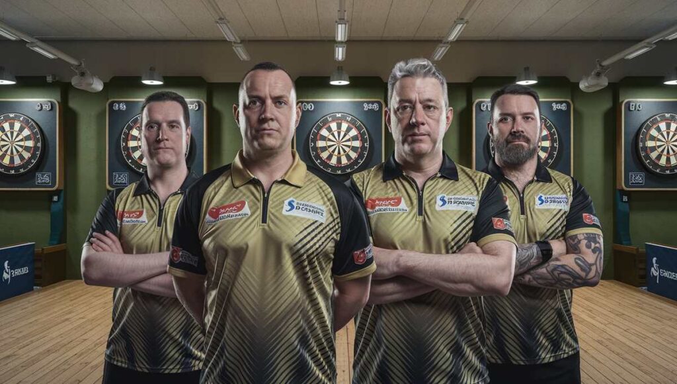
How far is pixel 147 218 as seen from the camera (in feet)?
6.02

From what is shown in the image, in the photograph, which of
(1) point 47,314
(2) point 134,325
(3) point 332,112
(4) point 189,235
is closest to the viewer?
(4) point 189,235

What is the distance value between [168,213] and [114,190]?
32cm

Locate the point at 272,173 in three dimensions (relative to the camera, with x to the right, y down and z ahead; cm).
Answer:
(-21, -6, 142)

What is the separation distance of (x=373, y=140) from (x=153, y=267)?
197 inches

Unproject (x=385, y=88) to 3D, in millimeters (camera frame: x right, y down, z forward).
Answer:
(704, -1542, 6746)

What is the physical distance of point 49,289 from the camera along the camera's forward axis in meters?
6.09

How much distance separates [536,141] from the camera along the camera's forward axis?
1.82 meters

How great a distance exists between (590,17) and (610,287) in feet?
11.9

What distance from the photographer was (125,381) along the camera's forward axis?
180 centimetres

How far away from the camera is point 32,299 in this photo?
5547 millimetres

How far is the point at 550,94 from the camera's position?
654 cm

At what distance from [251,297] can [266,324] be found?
0.28ft

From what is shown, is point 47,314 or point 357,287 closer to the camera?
point 357,287

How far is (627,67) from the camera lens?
6.74m

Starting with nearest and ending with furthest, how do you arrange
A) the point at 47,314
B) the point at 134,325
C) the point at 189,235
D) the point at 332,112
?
1. the point at 189,235
2. the point at 134,325
3. the point at 47,314
4. the point at 332,112

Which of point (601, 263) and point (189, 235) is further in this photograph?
point (601, 263)

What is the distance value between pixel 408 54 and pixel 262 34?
2.19 meters

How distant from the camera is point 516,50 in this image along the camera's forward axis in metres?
6.79

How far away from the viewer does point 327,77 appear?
664 cm

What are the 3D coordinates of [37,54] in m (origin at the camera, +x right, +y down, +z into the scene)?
(-4.52, -2.06, 6.79)

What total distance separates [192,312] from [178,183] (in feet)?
2.08

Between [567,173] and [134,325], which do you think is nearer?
[134,325]
